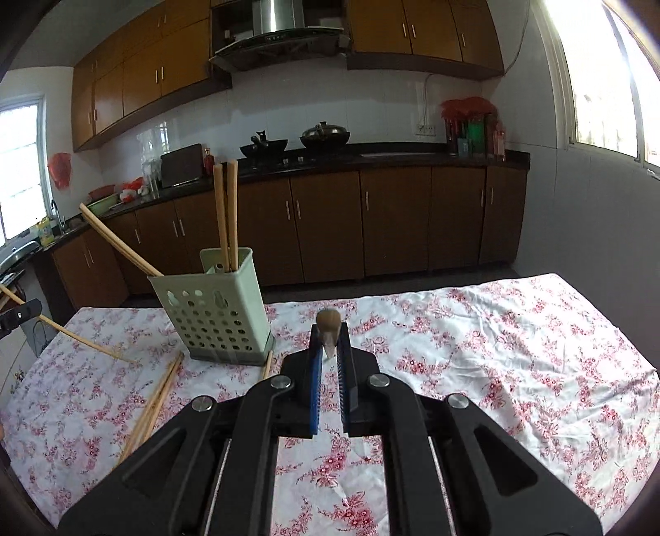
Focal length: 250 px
Next, the distance between the pale green perforated holder at column 215, row 313 and the floral tablecloth at column 495, row 351. In feet, please. -> About 1.2 feet.
Next, the distance between the spot at pixel column 154, row 309 and the spot at pixel column 355, row 426. In feet, please. -> About 1.8 feet.
Next, the distance between the spot at pixel column 272, row 60 and the spot at pixel column 173, row 196. In feet, please. -> About 3.9 feet.
Next, the distance between the spot at pixel column 293, row 136 and the spot at pixel column 154, row 139. In feet, please. -> About 4.2 feet.
Out of the pale green perforated holder at column 215, row 313 and the spot at pixel column 173, row 196, which one is the farther away? -> The spot at pixel column 173, row 196.
At what distance from the camera does the spot at pixel column 355, row 426 appear in feet? -> About 0.2 feet.
